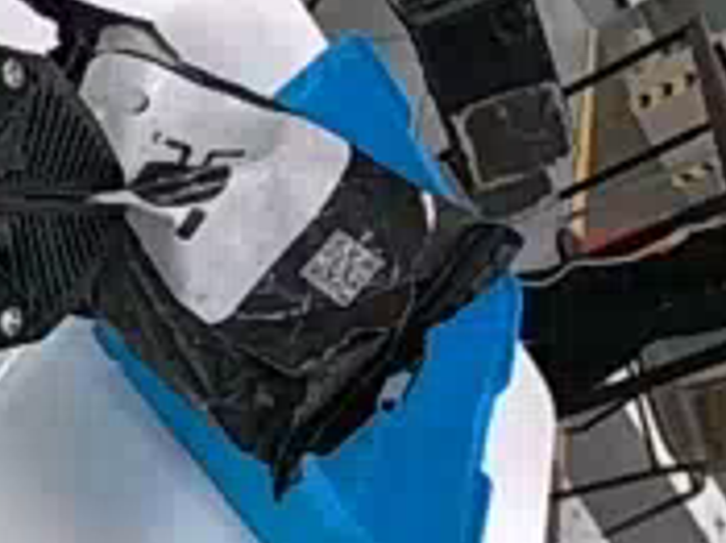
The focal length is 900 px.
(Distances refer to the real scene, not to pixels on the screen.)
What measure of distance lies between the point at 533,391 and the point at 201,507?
1.543 ft

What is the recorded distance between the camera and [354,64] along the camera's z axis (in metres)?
0.61

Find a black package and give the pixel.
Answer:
(288, 370)

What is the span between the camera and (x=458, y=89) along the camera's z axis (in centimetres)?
20.1

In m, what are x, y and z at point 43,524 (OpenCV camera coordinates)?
(-0.123, 0.097, 0.362)

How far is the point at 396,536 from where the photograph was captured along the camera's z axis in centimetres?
49.5

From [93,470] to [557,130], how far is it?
0.887 feet

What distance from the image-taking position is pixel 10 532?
0.35 m

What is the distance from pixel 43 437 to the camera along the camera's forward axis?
1.233ft

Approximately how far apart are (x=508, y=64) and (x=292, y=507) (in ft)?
0.90

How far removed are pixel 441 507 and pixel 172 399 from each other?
16.8 centimetres

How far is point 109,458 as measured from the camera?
40.1 centimetres

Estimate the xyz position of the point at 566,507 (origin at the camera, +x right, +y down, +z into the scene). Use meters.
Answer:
(0.603, 0.693, 2.701)

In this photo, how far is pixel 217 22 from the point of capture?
0.60 m

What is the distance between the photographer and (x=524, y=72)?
0.20m
